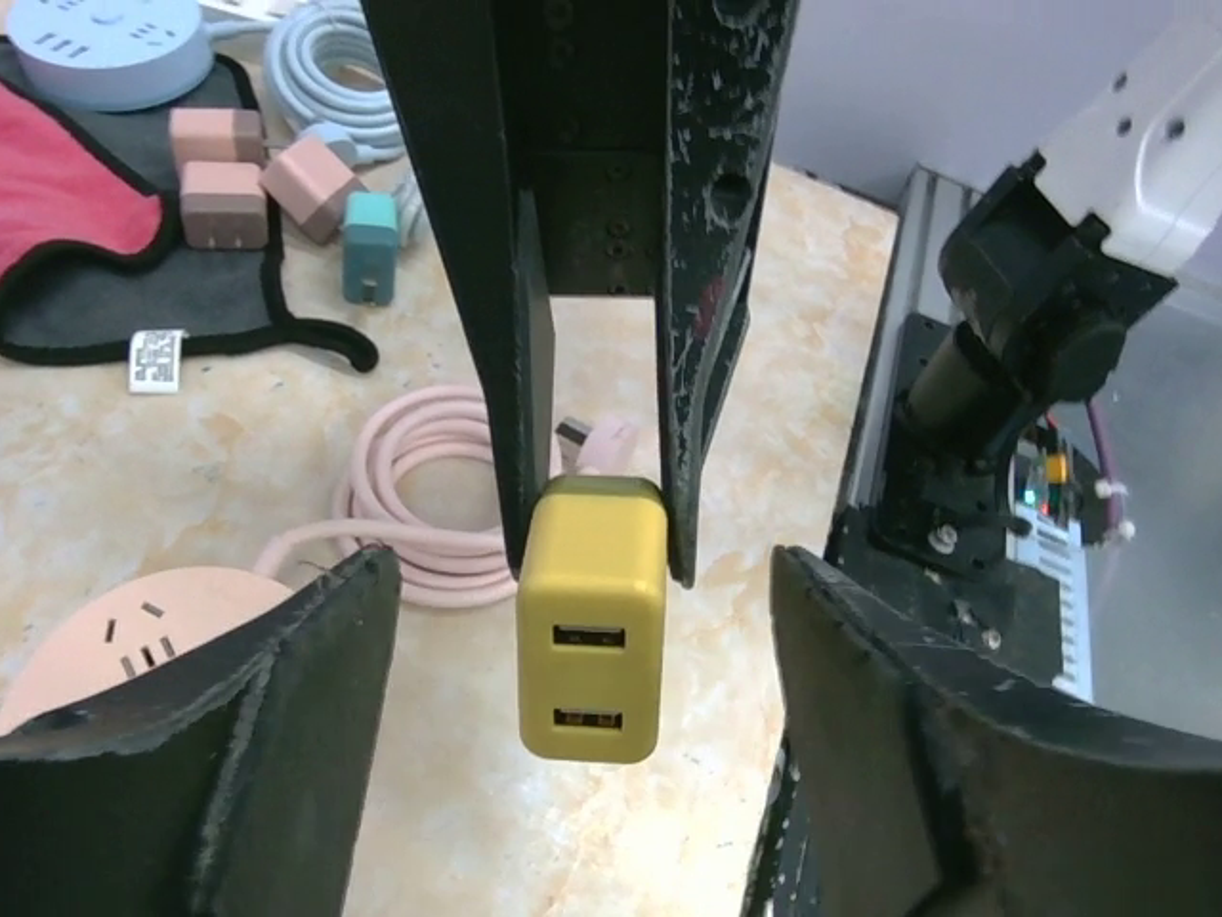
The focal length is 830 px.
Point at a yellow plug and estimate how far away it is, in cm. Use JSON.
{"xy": [594, 581], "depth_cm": 13.8}
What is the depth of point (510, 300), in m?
0.157
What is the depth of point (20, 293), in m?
0.371
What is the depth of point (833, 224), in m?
0.598
